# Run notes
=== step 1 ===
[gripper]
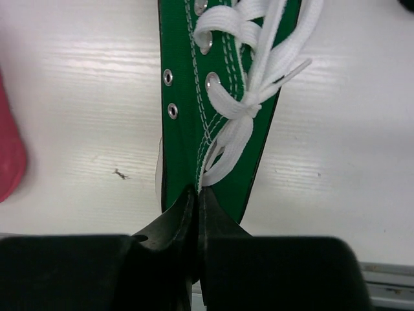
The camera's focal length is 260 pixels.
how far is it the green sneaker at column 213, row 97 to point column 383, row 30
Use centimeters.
18.0 centimeters
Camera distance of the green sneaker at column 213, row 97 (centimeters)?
10.7 centimeters
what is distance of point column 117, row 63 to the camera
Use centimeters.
21.5 centimeters
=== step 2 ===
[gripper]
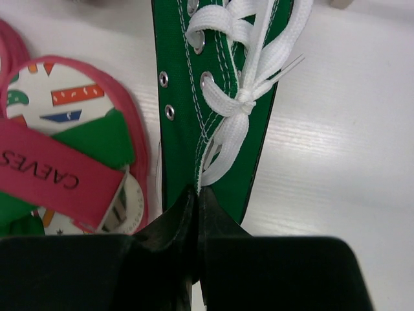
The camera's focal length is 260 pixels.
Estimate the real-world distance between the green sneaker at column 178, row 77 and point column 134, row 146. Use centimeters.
11.1 centimeters
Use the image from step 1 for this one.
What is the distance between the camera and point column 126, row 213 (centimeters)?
24.5 centimeters
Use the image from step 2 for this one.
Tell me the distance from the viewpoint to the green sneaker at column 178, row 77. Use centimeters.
12.6 centimeters
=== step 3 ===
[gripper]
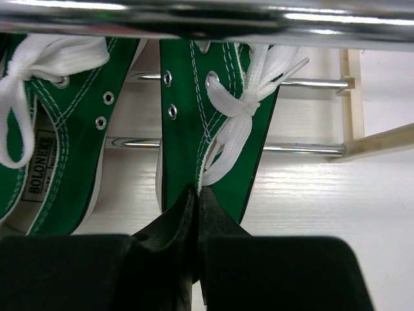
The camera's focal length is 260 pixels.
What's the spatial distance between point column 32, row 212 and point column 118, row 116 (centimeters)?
10.7 centimeters
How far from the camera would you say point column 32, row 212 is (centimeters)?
16.3 centimeters
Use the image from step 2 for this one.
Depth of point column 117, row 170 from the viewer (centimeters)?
19.9 centimeters
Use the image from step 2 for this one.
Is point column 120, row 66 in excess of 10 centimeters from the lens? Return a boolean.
true
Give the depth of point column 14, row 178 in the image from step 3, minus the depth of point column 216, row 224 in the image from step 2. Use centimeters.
5.5 centimeters
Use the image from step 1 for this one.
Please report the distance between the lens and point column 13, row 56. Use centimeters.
21.9 centimeters
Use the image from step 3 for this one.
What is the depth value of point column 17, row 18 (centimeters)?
6.2 centimeters
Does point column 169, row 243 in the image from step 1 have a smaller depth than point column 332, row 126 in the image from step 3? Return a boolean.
true
